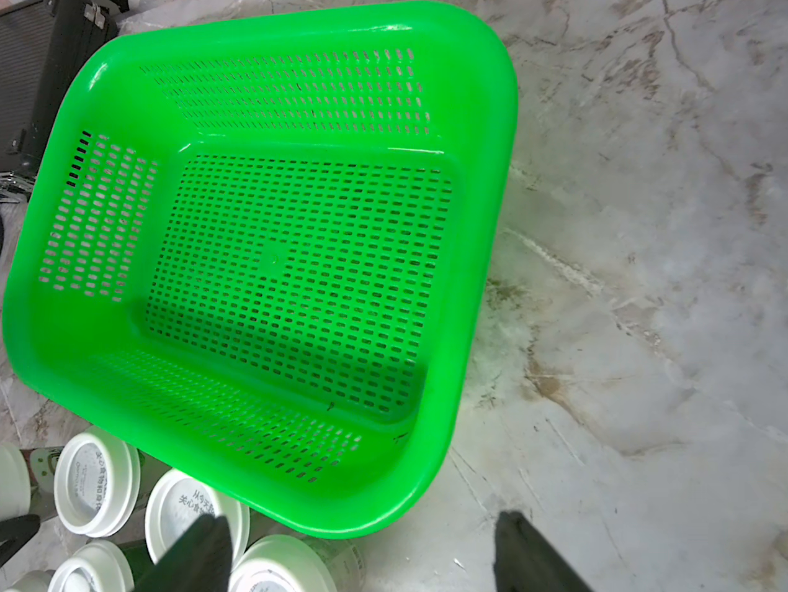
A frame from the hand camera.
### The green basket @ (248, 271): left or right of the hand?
Left.

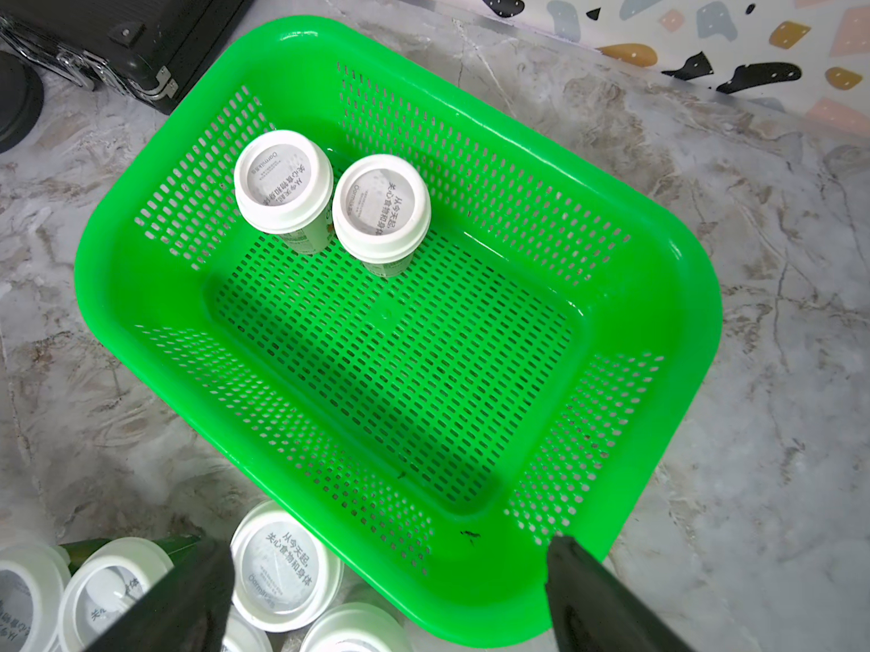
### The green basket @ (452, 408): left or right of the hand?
Right.

